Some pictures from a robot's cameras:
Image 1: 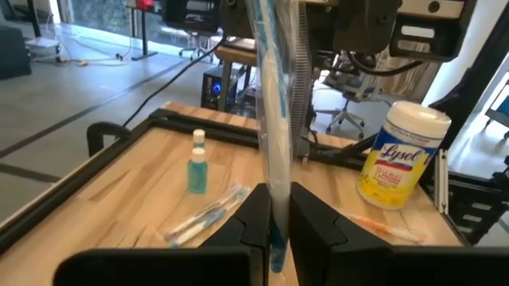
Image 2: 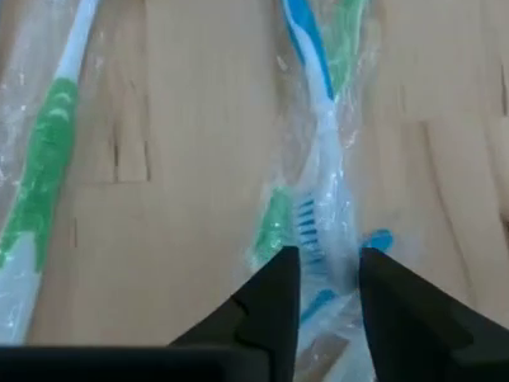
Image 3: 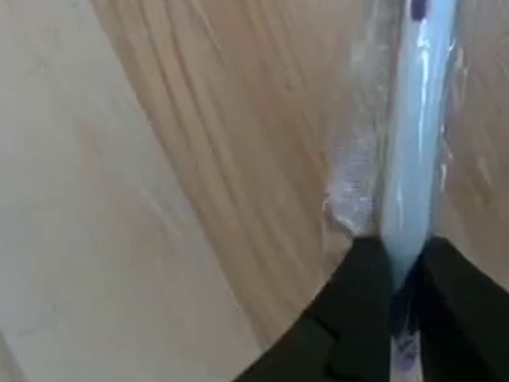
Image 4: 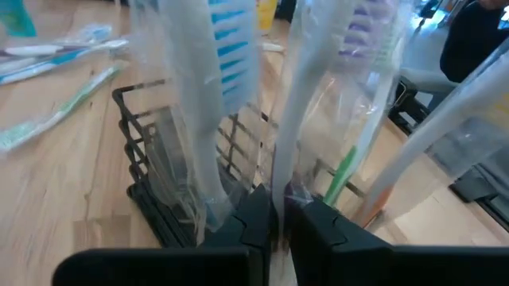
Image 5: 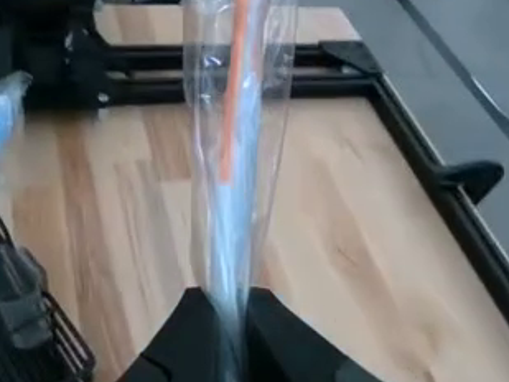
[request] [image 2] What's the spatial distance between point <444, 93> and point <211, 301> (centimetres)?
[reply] 11.1 cm
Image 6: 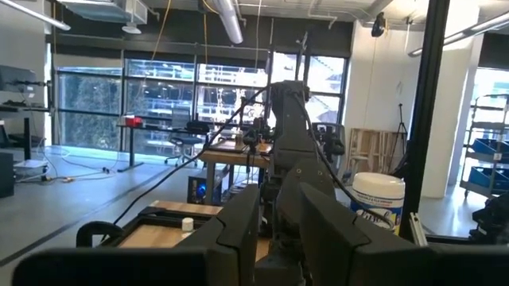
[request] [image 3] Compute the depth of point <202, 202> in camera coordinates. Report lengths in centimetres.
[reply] 11.2 cm
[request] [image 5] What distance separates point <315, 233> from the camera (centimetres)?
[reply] 49.9 cm
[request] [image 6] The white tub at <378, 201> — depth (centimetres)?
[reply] 53.7 cm
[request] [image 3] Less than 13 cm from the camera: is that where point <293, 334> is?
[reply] yes
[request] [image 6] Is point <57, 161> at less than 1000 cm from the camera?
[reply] yes
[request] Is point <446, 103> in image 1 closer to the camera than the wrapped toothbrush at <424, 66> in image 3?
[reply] no
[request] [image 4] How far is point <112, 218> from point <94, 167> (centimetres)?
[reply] 6.1 cm
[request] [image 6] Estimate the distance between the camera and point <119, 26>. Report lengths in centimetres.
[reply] 466.7 cm
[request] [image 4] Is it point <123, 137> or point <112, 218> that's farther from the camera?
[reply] point <123, 137>
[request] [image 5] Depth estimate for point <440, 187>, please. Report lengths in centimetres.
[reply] 56.0 cm
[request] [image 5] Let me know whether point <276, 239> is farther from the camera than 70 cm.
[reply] no
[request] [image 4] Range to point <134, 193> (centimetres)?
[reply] 21.1 cm
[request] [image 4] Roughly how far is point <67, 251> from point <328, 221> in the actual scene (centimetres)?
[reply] 19.6 cm
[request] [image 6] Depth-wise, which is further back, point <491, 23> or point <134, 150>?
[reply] point <134, 150>
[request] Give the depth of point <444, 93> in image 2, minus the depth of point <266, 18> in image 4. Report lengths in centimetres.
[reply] -40.1 cm
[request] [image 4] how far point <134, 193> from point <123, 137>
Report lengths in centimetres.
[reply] 8.5 cm
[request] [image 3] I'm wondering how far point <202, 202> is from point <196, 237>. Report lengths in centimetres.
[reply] 0.7 cm
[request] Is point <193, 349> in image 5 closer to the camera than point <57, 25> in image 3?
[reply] yes
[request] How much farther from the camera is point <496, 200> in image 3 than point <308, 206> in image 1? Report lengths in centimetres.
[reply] 2.1 cm
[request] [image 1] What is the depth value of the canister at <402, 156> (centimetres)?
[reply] 49.0 cm
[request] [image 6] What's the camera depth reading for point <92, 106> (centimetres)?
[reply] 491.0 cm
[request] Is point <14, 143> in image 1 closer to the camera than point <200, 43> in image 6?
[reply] yes
